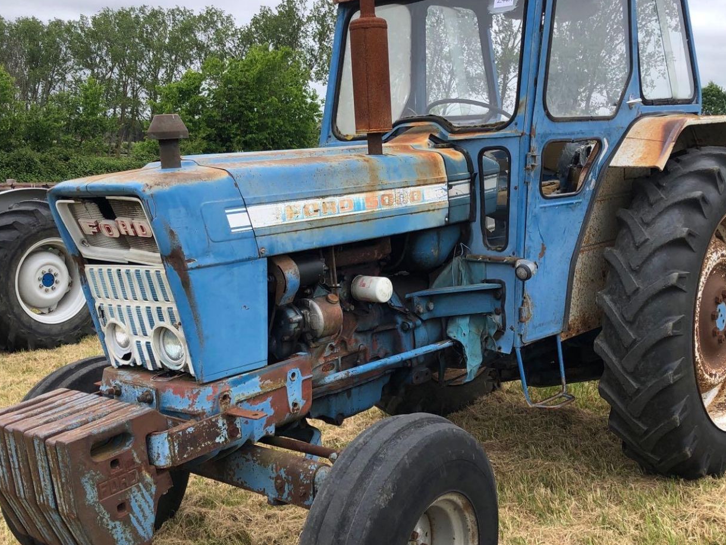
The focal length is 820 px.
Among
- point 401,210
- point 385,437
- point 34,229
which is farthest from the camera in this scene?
point 34,229

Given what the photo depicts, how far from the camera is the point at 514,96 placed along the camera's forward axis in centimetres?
329

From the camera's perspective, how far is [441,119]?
137 inches

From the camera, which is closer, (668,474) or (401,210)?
(401,210)

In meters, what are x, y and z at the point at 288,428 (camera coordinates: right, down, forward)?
(-0.28, 0.59, 3.09)

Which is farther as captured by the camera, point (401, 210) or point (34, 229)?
point (34, 229)

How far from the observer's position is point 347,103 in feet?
13.1

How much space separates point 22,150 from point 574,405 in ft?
91.9

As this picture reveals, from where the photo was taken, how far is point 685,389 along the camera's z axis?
3.39 m

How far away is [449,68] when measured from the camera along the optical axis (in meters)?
3.60

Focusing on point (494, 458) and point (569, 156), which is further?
point (494, 458)

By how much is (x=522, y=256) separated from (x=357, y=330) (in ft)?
2.37

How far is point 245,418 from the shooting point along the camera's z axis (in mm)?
2628

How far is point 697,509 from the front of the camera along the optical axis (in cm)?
336

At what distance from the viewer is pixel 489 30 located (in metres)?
3.44

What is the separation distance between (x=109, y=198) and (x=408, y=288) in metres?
1.29

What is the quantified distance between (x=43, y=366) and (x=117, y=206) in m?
4.10

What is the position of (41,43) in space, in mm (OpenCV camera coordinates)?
(-18972, -13473, 49442)

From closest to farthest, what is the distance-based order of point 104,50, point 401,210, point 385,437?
point 385,437, point 401,210, point 104,50

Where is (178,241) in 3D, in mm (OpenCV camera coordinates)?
(-550, -92, 2463)

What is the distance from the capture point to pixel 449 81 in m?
3.60

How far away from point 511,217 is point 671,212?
73cm

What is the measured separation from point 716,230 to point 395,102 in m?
1.59
